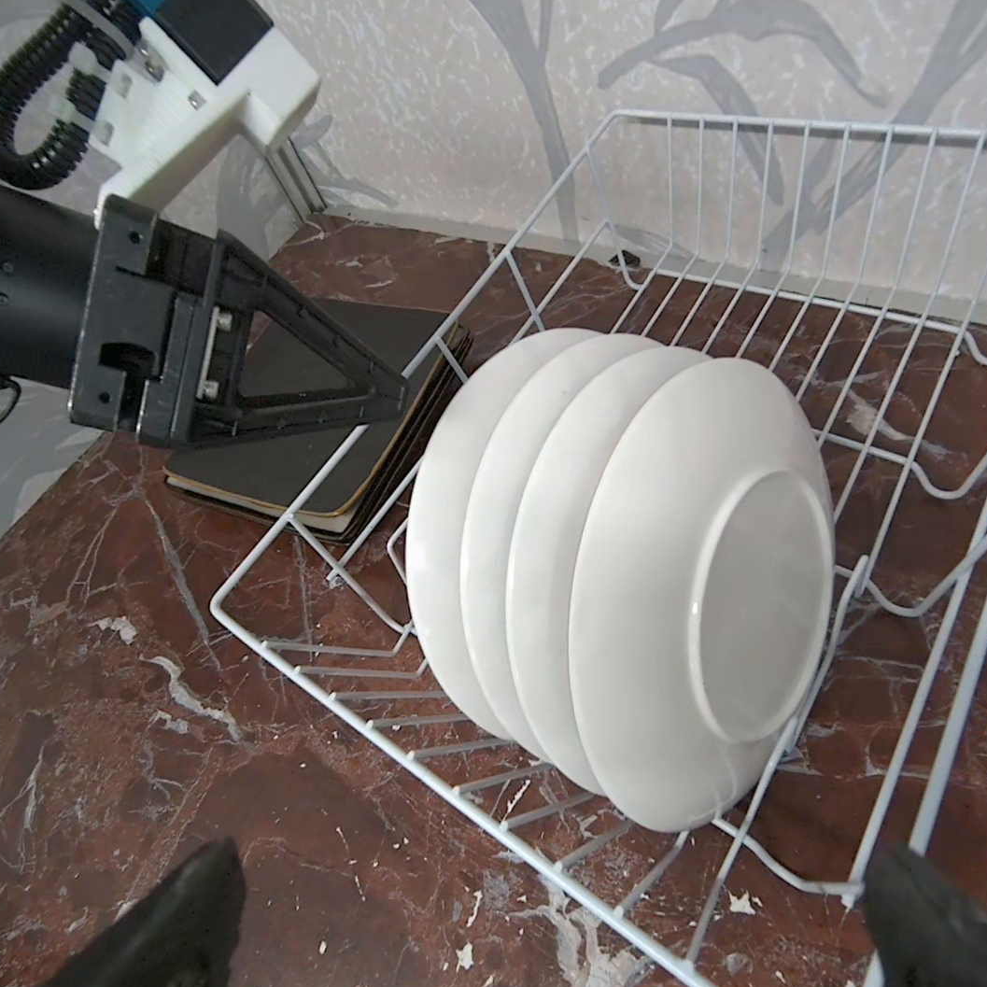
Q1. Along the horizontal axis, is the larger white plate seen at x=596, y=419 right of the end effector?
A1. yep

Q2. Please indicate whether the gripper jaws are to the right or left of the round plate seen at x=708, y=540 in the image.
A2. left

